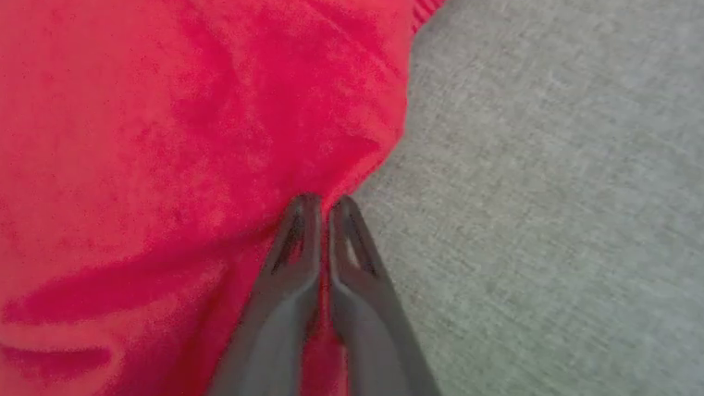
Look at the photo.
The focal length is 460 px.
How far into the scene is pixel (681, 24), counting from the camera? [m]
Answer:
0.111
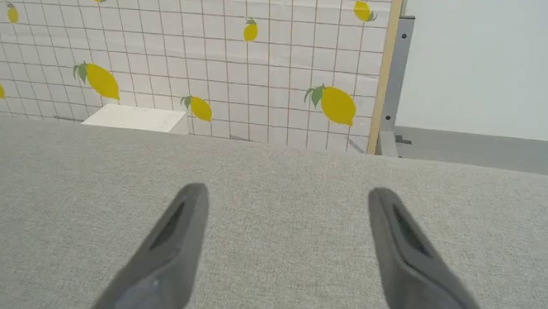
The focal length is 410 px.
How far into the scene is pixel (311, 285), counting from the camera? [m]
Answer:
0.278
